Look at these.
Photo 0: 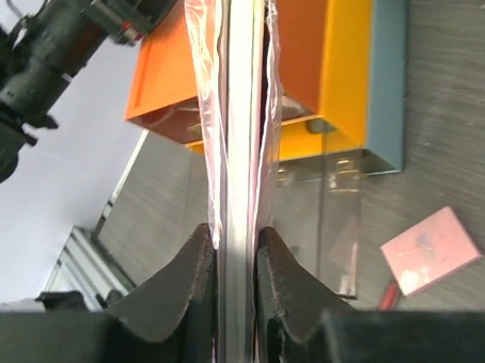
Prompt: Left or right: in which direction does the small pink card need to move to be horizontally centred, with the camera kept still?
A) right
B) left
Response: B)

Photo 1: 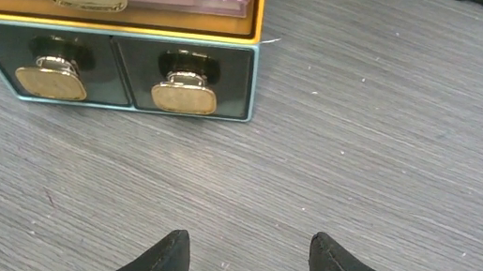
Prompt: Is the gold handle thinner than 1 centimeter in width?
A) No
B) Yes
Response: A)

